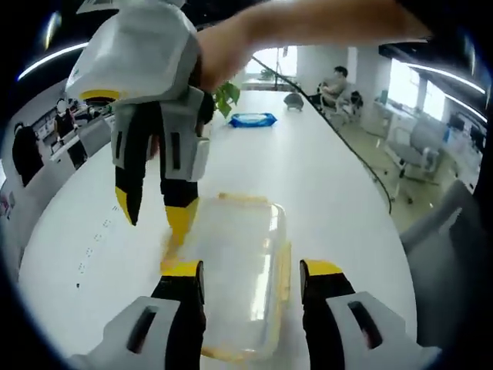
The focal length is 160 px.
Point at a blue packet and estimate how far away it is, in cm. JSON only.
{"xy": [253, 119], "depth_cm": 59.9}
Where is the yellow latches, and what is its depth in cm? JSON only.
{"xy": [283, 262], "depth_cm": 20.7}
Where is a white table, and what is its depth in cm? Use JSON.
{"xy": [323, 193], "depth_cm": 31.3}
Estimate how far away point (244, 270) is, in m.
0.199
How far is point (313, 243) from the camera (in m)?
0.226
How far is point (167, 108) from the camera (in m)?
0.091
